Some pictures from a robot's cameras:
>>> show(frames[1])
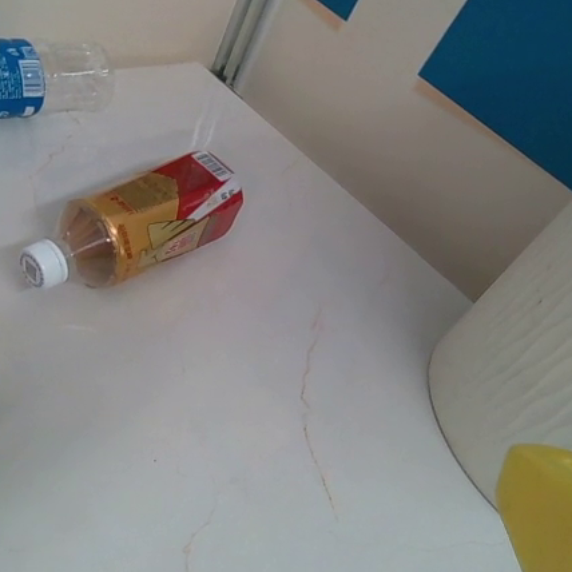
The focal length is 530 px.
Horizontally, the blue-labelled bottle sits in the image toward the left.
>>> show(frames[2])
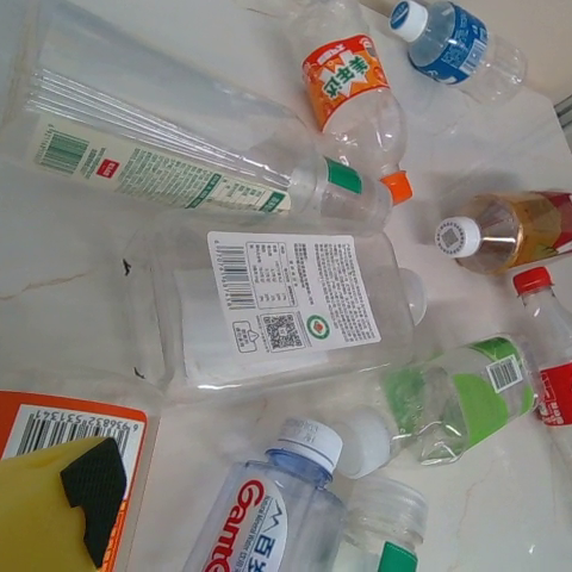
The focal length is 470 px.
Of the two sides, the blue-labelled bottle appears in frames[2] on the right.
